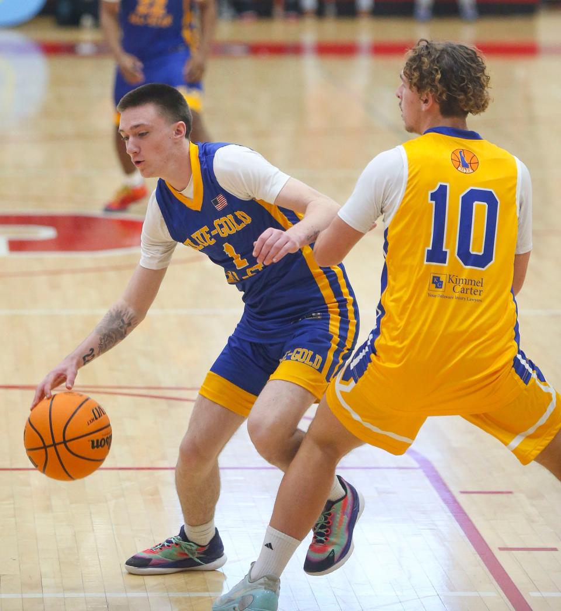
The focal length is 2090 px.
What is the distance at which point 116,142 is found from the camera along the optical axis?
58.8 ft

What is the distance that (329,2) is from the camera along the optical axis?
47.1 metres

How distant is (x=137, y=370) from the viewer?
1182cm

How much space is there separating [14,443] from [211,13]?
347 inches

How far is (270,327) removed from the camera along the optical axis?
7.61 metres

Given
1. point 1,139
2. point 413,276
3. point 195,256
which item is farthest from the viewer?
point 1,139

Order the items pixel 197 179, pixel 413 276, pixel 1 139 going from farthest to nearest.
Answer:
pixel 1 139 → pixel 197 179 → pixel 413 276

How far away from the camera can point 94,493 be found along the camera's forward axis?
8.98 metres

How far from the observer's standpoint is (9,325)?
1312cm

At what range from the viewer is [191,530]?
7734 mm

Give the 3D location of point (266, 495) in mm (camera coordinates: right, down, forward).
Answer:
(-59, 818, 9000)

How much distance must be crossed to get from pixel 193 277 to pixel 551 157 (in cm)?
816

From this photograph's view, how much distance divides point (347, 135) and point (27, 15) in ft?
65.8

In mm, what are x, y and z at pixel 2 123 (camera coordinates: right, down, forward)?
(-3384, -2212, 25422)

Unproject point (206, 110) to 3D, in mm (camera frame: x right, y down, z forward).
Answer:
(-950, -2506, 26891)

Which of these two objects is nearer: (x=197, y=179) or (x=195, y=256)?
(x=197, y=179)

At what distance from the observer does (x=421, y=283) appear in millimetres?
6086

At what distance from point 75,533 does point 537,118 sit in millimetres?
18882

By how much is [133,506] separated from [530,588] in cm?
198

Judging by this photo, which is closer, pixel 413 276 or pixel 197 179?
pixel 413 276

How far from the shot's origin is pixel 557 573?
768cm

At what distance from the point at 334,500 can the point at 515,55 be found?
3025cm

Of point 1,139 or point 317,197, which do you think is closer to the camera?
point 317,197
